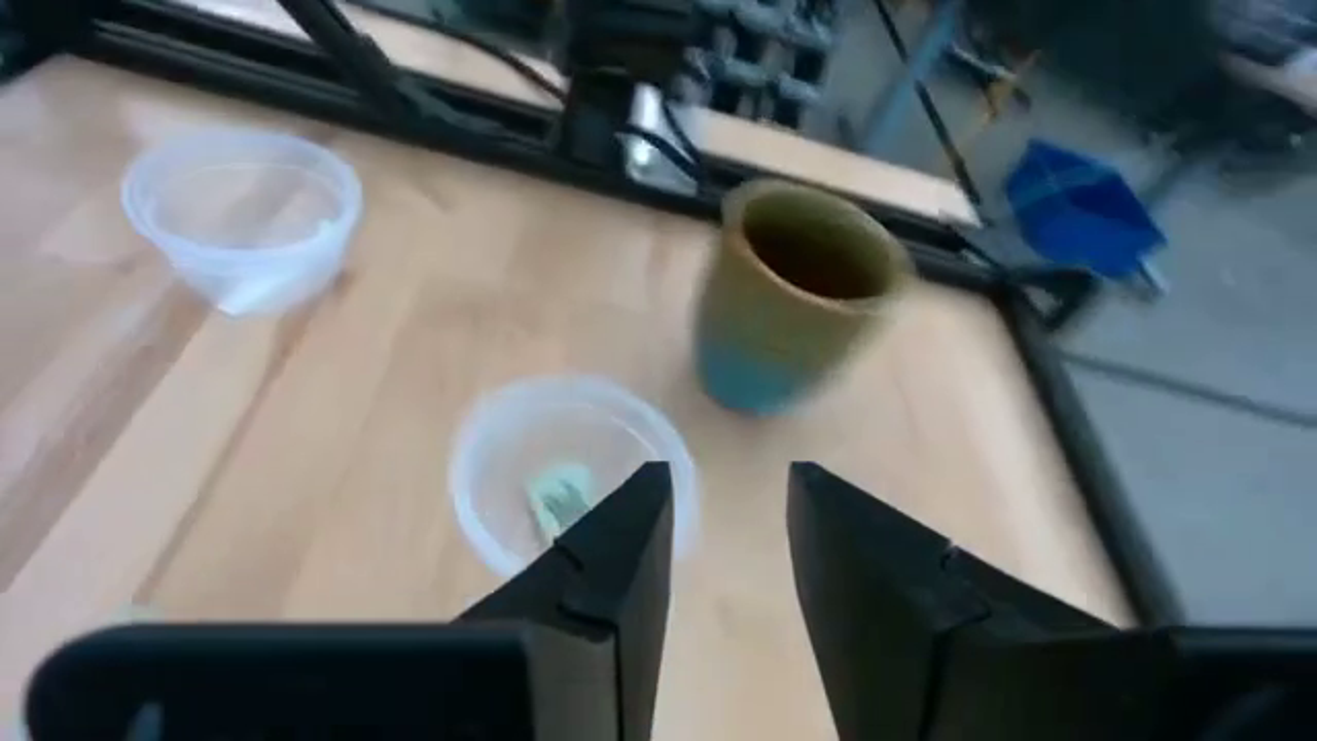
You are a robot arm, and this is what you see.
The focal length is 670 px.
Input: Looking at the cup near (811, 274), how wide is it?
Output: 90 mm
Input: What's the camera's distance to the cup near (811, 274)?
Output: 381 mm
